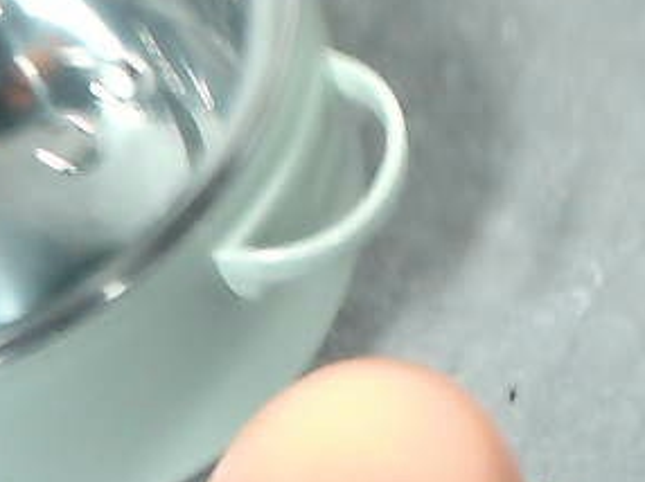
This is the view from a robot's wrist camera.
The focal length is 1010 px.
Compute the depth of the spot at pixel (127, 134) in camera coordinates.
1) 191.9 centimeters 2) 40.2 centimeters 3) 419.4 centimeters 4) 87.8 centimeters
2
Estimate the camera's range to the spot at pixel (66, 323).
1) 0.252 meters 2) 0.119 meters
1
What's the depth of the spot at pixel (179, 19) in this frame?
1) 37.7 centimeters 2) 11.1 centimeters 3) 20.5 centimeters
1
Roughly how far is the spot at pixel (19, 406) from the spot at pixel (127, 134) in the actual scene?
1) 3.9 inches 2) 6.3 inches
2
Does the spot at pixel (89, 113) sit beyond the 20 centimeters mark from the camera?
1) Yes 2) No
1
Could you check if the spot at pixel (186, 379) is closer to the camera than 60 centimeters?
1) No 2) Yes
2
